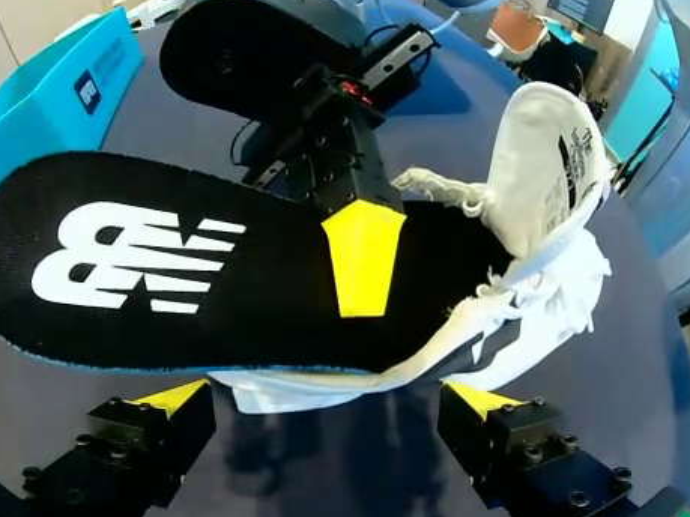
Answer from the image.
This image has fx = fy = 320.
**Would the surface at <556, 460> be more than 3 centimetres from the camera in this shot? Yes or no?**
yes

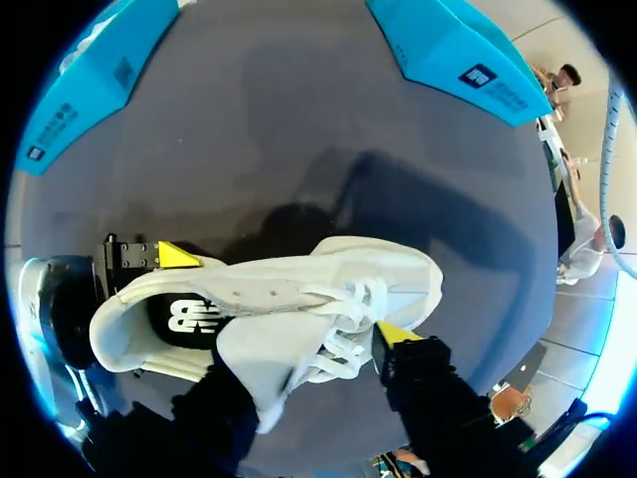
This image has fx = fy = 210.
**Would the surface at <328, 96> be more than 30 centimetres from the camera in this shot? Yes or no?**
no

